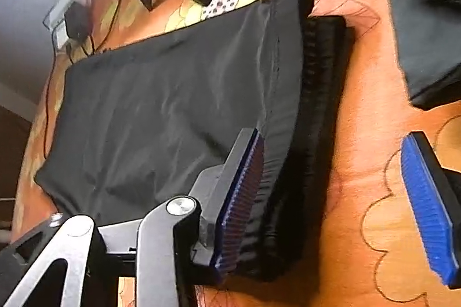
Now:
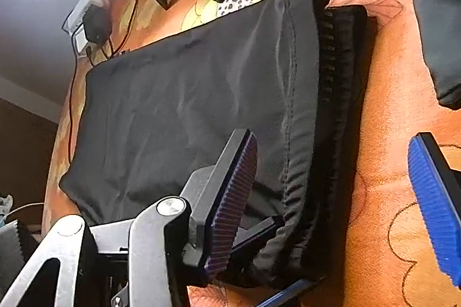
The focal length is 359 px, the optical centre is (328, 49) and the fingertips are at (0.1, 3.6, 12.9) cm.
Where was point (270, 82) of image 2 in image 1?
[251, 83]
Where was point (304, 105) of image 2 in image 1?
[285, 106]
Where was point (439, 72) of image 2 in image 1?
[412, 75]
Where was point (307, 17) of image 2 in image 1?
[291, 25]
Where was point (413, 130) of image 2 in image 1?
[385, 130]
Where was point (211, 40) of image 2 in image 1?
[195, 42]
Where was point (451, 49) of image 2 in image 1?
[424, 55]
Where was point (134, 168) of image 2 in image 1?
[113, 164]
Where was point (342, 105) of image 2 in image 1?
[318, 106]
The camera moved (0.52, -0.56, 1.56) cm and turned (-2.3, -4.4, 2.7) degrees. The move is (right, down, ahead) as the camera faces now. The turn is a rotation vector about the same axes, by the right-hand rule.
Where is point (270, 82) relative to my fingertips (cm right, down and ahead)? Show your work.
Same point in image 1: (251, 83)
Lens distortion: small
With the camera's turn undone = (251, 83) rotated by (2.3, 4.4, -2.7) degrees = (281, 71)
Shift in x = 281 − 270 = 11 px
Pixels from centre = 281 − 328 = -47 px
Depth = (focal length × move right − pixels from centre × move ahead) / shift = (359 × 0.52 − (-47) × 1.56) / 11 = (186.68 − (-73.32)) / 11 = 260 / 11 = 23.6 cm
Right of the camera = (x − centre x) × depth / focal length = (270 − 328) × 23.6 / 359 = -3.8 cm
Down from the camera = (y − centre y) × depth / focal length = (82 − 49) × 23.6 / 359 = 2.2 cm
From the fingertips = (right, down, depth) − fingertips = (-3.8, 2.2, 23.6) − (0.1, 3.6, 12.9) = (-3.9, -1.4, 10.7) cm
Would the fingertips close on that exact spot? no
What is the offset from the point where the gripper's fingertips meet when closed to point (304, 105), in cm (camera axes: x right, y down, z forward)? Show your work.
Same point in image 1: (285, 106)
Lens distortion: too large to triangulate
Depth by eye ≈ 19.4 cm
Right of the camera = (x − centre x) × depth / focal length = (304 − 328) × 19.4 / 359 = -1.3 cm
Down from the camera = (y − centre y) × depth / focal length = (105 − 49) × 19.4 / 359 = 3.0 cm
From the fingertips = (right, down, depth) − fingertips = (-1.3, 3.0, 19.4) − (0.1, 3.6, 12.9) = (-1.4, -0.6, 6.5) cm
Would the fingertips close on that exact spot? no
